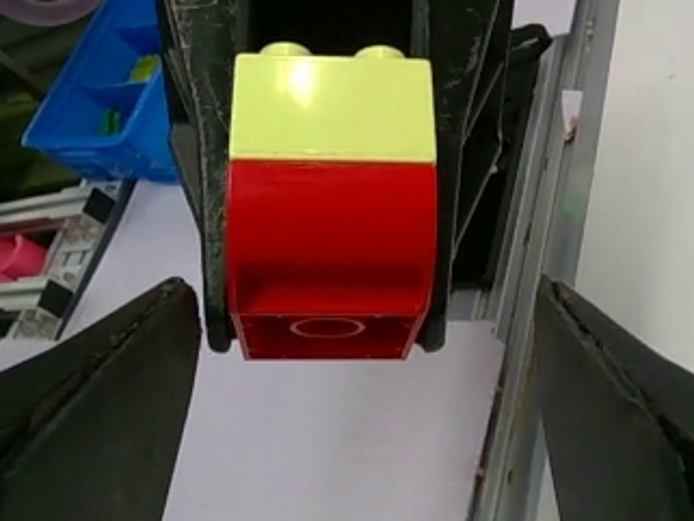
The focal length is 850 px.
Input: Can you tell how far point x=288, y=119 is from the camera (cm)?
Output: Maybe 13.2 centimetres.
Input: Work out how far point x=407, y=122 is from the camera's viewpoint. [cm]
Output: The depth is 13.3 centimetres.
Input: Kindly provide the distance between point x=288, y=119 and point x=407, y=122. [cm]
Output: Estimated: 1.9 centimetres.
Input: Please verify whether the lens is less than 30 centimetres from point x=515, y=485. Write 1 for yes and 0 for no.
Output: 0
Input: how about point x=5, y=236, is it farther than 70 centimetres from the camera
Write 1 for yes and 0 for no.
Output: 1
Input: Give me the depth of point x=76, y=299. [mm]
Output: Close to 874 millimetres.
